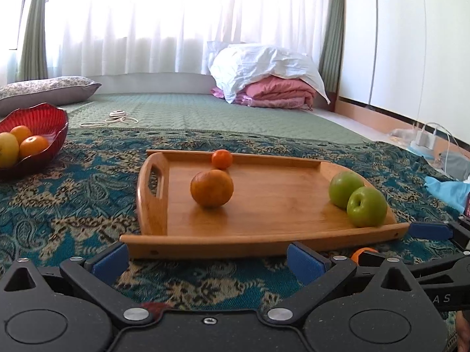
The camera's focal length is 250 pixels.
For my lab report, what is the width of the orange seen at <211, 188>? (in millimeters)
Approximately 50 mm.
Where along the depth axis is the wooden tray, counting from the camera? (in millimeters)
Its depth is about 332 mm.
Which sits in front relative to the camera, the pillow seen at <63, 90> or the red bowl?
The red bowl, I think.
